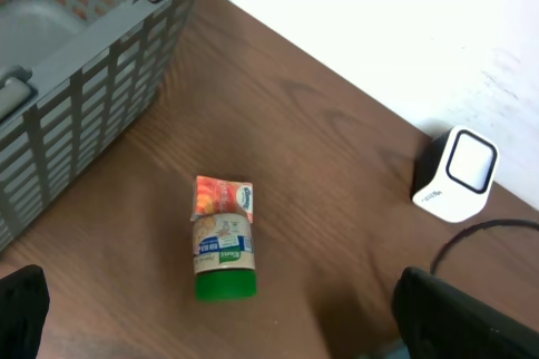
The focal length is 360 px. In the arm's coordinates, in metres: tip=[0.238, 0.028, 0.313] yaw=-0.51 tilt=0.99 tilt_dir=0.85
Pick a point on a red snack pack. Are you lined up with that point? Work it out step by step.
Red snack pack: pixel (222, 196)
Spot straight below the gripper: (118, 337)
Offset right in the picture ≈ 0.099 m
Offset up in the picture ≈ 0.154 m
Picture right, in the arm's axes = (cos(yaw), sin(yaw)) = (cos(-0.51), sin(-0.51)) = (0.873, -0.488)
Picture up, in the arm's axes = (-sin(yaw), cos(yaw)) = (0.488, 0.873)
Move = offset right × picture right + offset up × picture up = 0.099 × (0.873, -0.488) + 0.154 × (0.488, 0.873) = (0.162, 0.086) m
New position = tip + move = (0.238, 0.028) + (0.162, 0.086) = (0.400, 0.114) m
Distance to move = √(0.162² + 0.086²) = 0.183 m
Lined up (within 0.02 m)? 0.183 ≥ 0.02, so no
